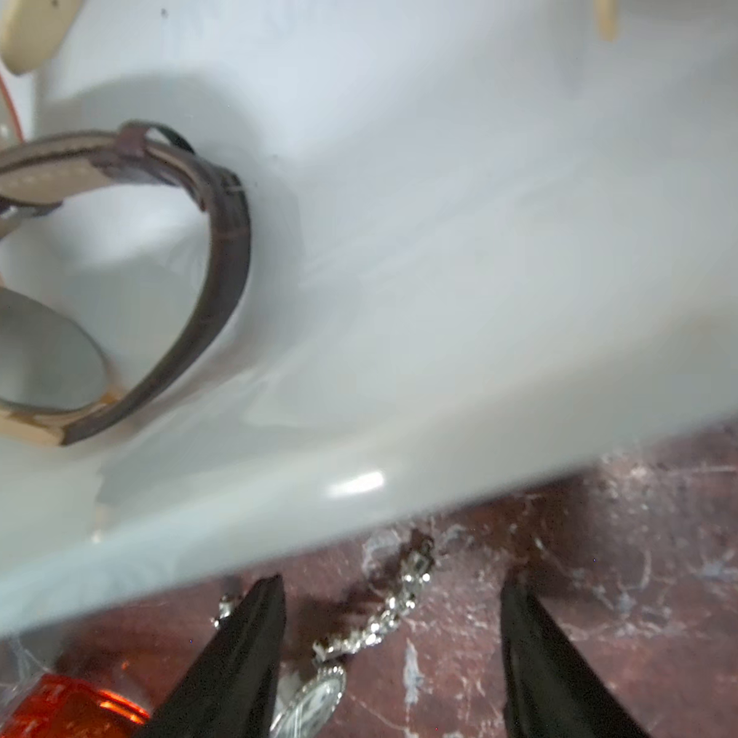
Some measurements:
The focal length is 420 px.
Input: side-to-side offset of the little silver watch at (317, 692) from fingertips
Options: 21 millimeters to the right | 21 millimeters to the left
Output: 21 millimeters to the left
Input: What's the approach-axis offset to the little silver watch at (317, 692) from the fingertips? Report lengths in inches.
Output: 0.3 inches
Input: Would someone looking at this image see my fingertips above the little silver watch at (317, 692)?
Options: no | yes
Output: yes
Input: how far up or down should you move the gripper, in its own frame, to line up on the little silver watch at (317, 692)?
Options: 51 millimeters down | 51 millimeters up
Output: 51 millimeters down
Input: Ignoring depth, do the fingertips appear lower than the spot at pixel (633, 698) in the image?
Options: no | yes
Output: no
